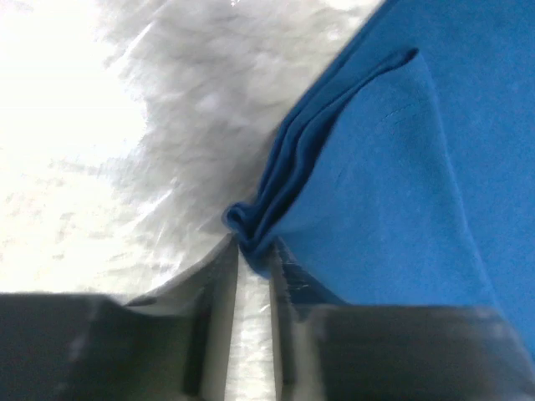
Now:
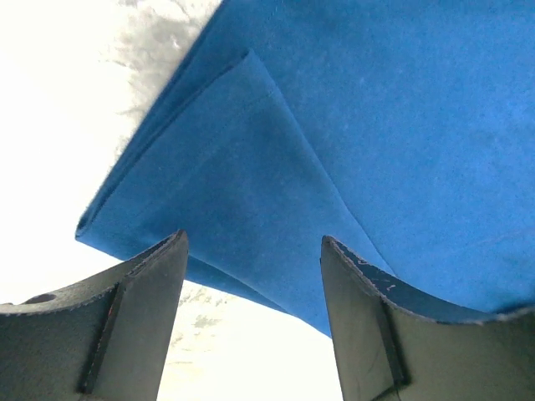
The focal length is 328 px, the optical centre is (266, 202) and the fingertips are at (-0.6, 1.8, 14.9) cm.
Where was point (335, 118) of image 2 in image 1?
[476, 126]
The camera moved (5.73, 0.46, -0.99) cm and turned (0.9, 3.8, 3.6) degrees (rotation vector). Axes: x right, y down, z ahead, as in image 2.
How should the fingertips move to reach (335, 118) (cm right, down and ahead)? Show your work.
Same point in image 1: (476, 126)
Lens distortion: small
Corrected for the turn = (476, 126) rotated by (-0.9, -3.8, -3.6) degrees = (441, 122)
Disparity in x = 441 - 335 = 106 px
Pixels from centre = 441 - 266 = 175 px
Depth = (focal length * move right - pixels from centre * move ahead) / disparity = (328 * 5.73 - 175 * (-0.99)) / 106 = (1879.44 - (-173.25)) / 106 = 2052.69 / 106 = 19.4 cm
Right of the camera = (x - centre x) * depth / focal length = (335 - 266) * 19.4 / 328 = 4.1 cm
Down from the camera = (y - centre y) * depth / focal length = (118 - 202) * 19.4 / 328 = -5.0 cm
Offset = (right, down, depth) - fingertips = (4.1, -5.0, 19.4) - (-0.6, 1.8, 14.9) = (4.7, -6.8, 4.5) cm
Between the fingers? no
